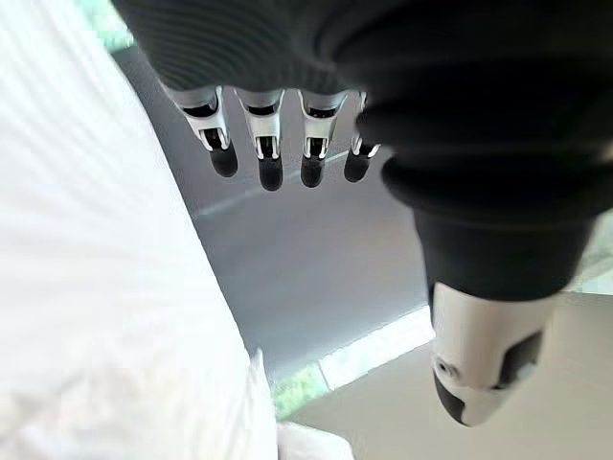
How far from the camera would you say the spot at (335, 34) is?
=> 0.06m
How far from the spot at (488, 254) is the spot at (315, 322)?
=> 1.64m
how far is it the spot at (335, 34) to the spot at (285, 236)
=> 1.51m
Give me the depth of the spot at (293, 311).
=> 1.61m
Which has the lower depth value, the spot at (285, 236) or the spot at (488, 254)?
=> the spot at (488, 254)
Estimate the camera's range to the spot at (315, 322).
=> 1.65m
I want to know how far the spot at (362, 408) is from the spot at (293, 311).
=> 0.60m
